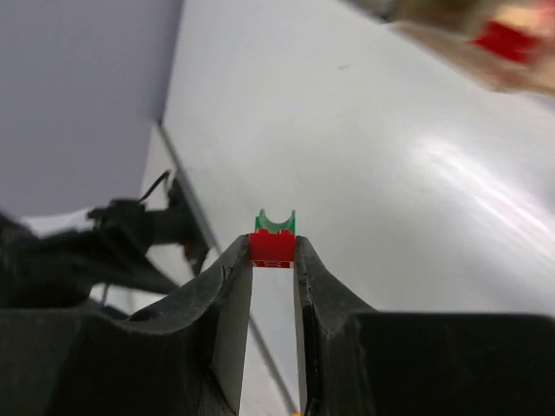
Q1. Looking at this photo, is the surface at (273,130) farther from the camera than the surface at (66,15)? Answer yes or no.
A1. no

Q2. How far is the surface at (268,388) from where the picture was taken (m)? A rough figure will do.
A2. 0.11m

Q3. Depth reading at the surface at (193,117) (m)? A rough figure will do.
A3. 0.65m

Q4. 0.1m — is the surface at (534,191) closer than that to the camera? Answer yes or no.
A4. no

